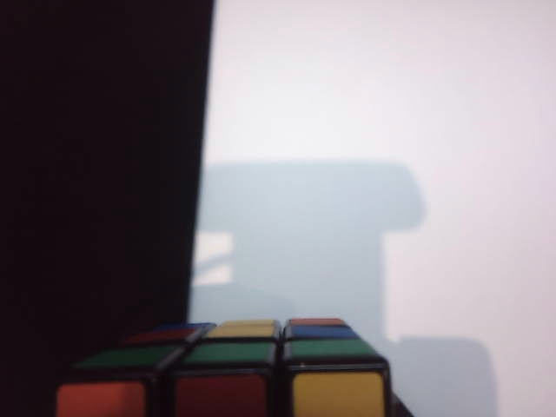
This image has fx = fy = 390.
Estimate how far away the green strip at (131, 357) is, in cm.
7.1
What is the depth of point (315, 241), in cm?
14.2
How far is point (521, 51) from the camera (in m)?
0.150
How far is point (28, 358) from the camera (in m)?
0.137
